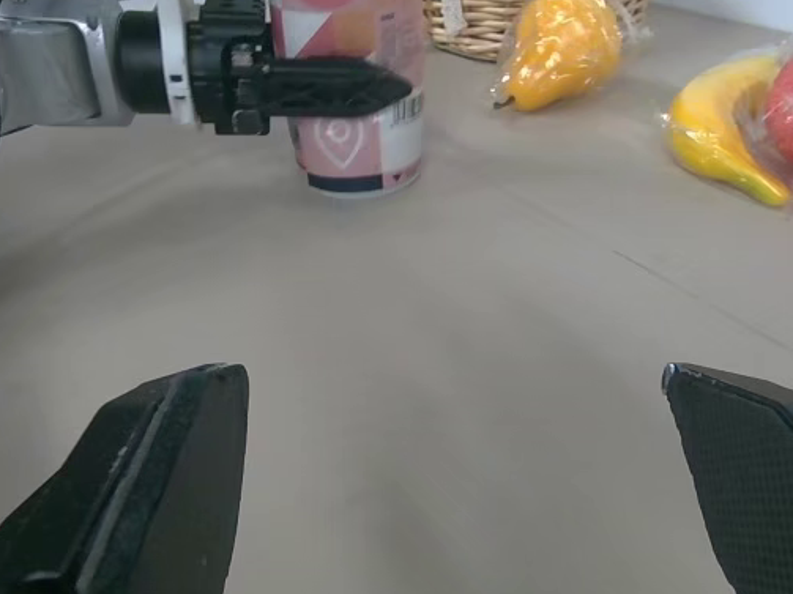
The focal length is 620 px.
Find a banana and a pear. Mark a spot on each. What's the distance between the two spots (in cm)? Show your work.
Banana: pixel (719, 128), depth ≈ 32.9 cm
Pear: pixel (562, 43), depth ≈ 37.2 cm
Gap in the image plane ≈ 9.8 cm
Depth gap = 37.2 - 32.9 = 4.3 cm
Distance = sqrt(gap in the image plane^2 + depth gap^2) = sqrt(9.8^2 + 4.3^2) = 10.7 cm
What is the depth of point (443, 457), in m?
0.186
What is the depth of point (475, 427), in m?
0.195
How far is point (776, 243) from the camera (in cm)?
26.9
